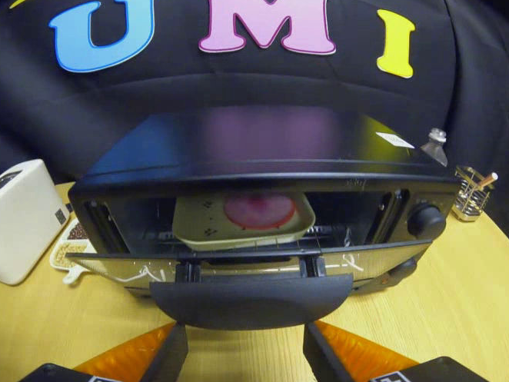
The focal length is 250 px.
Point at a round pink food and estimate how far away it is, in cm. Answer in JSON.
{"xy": [260, 211], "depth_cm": 28.1}
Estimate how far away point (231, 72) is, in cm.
55.7
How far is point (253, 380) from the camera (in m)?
0.202
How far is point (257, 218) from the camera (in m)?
0.271
